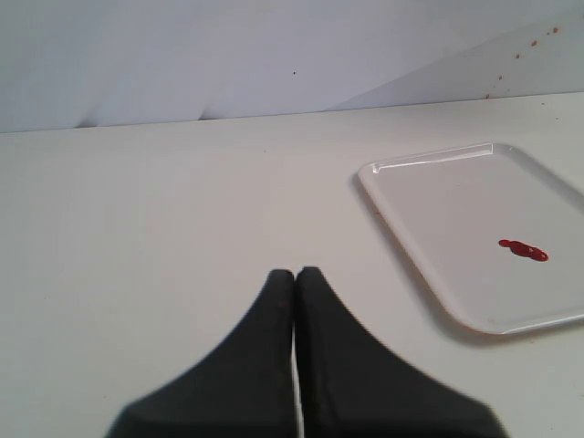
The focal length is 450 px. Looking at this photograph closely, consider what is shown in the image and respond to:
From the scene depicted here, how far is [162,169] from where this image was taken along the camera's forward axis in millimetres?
534

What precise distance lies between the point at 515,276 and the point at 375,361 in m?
0.324

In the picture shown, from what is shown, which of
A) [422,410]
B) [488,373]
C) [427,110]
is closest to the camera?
[422,410]

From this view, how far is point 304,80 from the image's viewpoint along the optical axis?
2.004 ft

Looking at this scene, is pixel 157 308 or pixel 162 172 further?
pixel 162 172

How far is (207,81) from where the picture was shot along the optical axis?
0.599 metres

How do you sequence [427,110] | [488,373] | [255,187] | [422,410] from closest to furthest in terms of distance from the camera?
[422,410], [488,373], [255,187], [427,110]

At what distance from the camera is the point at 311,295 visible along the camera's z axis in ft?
0.337

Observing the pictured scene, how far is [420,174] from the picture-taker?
19.14 inches

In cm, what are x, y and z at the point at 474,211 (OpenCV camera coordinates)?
(17.4, 1.2, 42.5)

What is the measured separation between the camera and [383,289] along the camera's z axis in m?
0.352

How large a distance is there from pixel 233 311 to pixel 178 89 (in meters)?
0.363

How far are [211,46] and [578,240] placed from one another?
0.451m

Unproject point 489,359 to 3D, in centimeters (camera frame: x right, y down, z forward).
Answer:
(12.9, 10.4, 29.5)

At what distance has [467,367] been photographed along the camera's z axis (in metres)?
0.291

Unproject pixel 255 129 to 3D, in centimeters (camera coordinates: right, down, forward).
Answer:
(-4.7, -9.5, 61.1)

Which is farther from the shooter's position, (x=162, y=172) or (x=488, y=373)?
(x=162, y=172)

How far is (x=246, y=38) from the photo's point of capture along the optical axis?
1.861ft

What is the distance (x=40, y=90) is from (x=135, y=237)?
292 millimetres

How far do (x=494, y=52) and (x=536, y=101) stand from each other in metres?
0.096

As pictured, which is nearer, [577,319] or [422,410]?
[422,410]

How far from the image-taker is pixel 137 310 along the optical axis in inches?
13.90

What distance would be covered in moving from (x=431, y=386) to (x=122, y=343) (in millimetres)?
308
